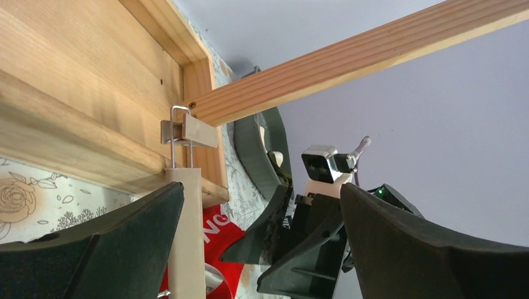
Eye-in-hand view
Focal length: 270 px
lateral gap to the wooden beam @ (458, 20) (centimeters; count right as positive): 19.5
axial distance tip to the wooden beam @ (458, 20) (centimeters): 19.2
